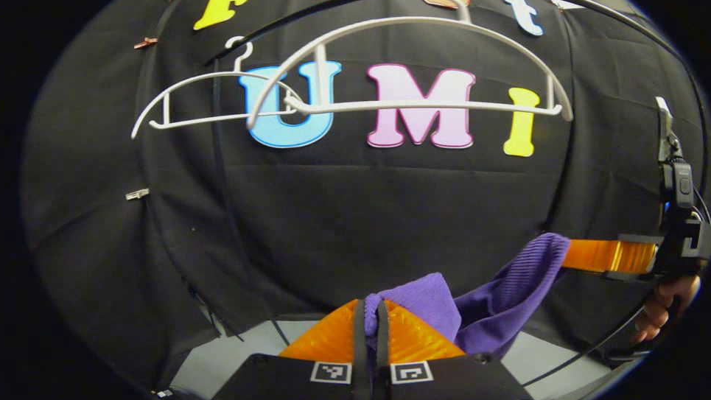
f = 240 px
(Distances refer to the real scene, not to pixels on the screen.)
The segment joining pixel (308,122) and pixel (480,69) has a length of 618 mm.
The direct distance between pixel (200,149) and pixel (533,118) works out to 1234 mm.
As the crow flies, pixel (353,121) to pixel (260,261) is 705 mm.
